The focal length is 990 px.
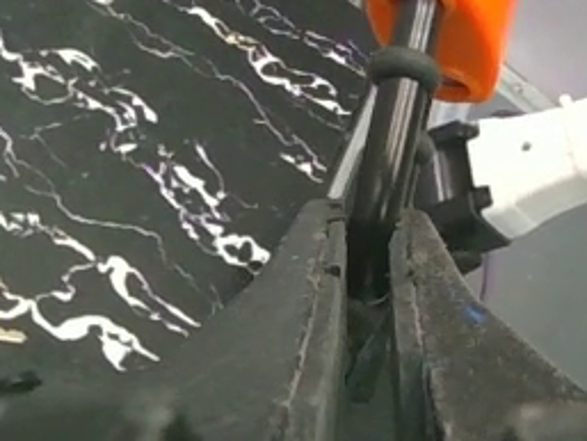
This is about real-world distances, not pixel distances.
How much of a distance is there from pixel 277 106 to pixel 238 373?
66.9cm

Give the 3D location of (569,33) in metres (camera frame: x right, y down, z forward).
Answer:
(0.251, -0.169, 0.864)

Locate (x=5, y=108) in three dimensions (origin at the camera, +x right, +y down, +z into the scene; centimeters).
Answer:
(-17.7, -7.1, 62.7)

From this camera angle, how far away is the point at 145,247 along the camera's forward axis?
2.099ft

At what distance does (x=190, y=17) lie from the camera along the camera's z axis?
2.417 ft

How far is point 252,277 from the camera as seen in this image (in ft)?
2.210

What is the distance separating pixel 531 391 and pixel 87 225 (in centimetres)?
56.6

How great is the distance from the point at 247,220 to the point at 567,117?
233mm

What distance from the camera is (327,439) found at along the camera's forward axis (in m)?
0.078

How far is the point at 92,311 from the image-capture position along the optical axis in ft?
1.983

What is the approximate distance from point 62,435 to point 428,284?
0.075 meters

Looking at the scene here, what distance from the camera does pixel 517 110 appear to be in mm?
893

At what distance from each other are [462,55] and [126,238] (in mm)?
504

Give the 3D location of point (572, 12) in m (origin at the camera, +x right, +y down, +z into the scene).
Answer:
(0.248, -0.184, 0.845)

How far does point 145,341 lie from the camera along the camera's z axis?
615mm

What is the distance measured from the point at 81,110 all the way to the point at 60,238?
0.092 metres

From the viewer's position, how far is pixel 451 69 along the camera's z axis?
15.2cm

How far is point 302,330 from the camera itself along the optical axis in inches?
3.72
